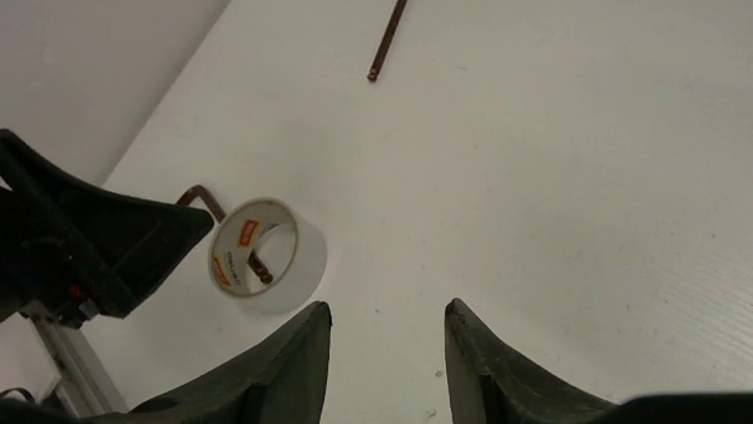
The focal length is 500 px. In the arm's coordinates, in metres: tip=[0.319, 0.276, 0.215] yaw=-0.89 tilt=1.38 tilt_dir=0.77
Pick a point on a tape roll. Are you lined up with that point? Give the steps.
Tape roll: pixel (259, 218)
Where the gripper would land if lowered vertically: (538, 408)
Gap right in the image ≈ -0.204 m
Gap up in the image ≈ 0.168 m
Image right, in the arm's axes = (cos(yaw), sin(yaw)) = (cos(-0.89), sin(-0.89)) = (0.629, -0.777)
Image up, in the arm's axes = (-sin(yaw), cos(yaw)) = (0.777, 0.629)
Move = gap right × image right + gap up × image up = -0.204 × (0.629, -0.777) + 0.168 × (0.777, 0.629) = (0.002, 0.264) m
Goal = tip + move = (0.319, 0.276) + (0.002, 0.264) = (0.321, 0.540) m
Distance to move = √(0.002² + 0.264²) = 0.264 m
Lined up (within 0.02 m)? 0.264 ≥ 0.02, so no
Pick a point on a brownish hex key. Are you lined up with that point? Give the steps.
Brownish hex key: pixel (402, 3)
Where the gripper would land if lowered vertically: (538, 408)
Gap right in the image ≈ -0.070 m
Gap up in the image ≈ 0.379 m
Image right, in the arm's axes = (cos(yaw), sin(yaw)) = (cos(-0.89), sin(-0.89)) = (0.629, -0.777)
Image up, in the arm's axes = (-sin(yaw), cos(yaw)) = (0.777, 0.629)
Move = gap right × image right + gap up × image up = -0.070 × (0.629, -0.777) + 0.379 × (0.777, 0.629) = (0.250, 0.293) m
Goal = tip + move = (0.319, 0.276) + (0.250, 0.293) = (0.569, 0.569) m
Distance to move = √(0.250² + 0.293²) = 0.385 m
Lined up (within 0.02 m)? 0.385 ≥ 0.02, so no
